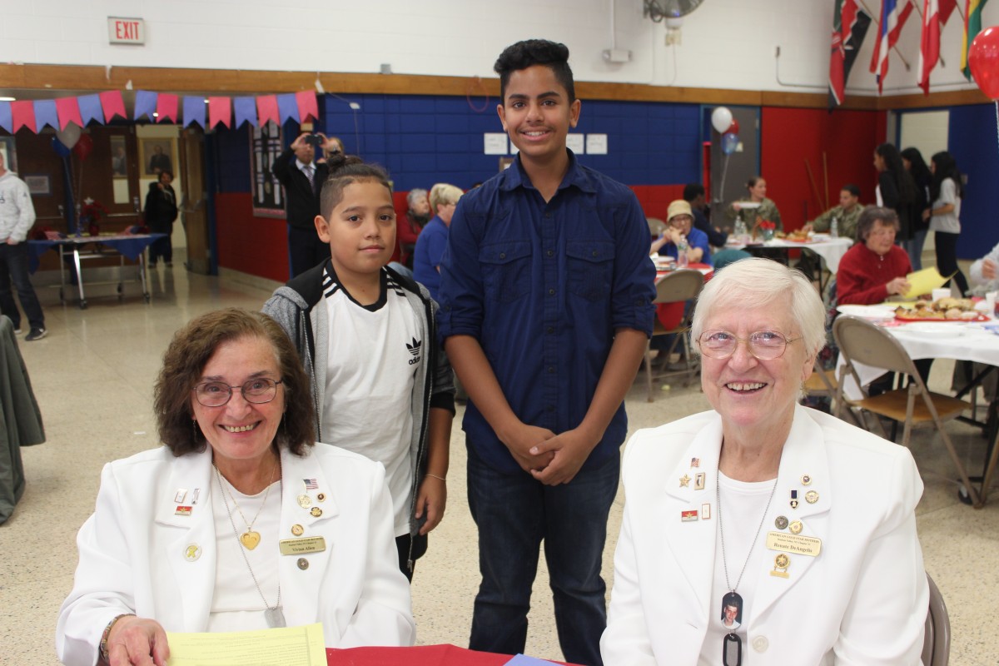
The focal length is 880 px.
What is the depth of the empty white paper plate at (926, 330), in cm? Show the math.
Edges: (895, 330), (964, 330)
Actual size ≈ 30.6 cm
Apparent size = 964 - 895 = 69 px
Distance from the camera = focal length × actual size / apparent size = 880 × 30.6 / 69 = 390.3 cm
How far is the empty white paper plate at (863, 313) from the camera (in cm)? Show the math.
Edges: (837, 309), (895, 308)
Actual size ≈ 29.4 cm
Apparent size = √((895 - 837)² + (309 - 308)²) = 58 px
Distance from the camera = focal length × actual size / apparent size = 880 × 29.4 / 58 = 446.1 cm
